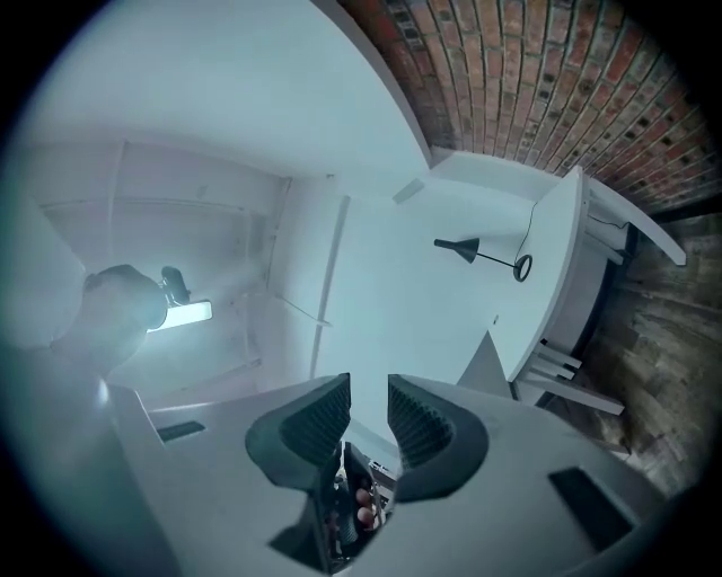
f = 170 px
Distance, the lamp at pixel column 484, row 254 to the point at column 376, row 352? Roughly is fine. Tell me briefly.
Straight line: 1.1 m.

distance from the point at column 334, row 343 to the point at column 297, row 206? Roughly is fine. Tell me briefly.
Around 1.4 m, point to point.

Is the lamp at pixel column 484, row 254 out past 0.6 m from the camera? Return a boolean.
True

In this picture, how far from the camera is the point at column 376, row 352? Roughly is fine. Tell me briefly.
Close to 1.3 m.

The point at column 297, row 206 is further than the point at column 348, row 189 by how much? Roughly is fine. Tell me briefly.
It's 0.4 m deeper.

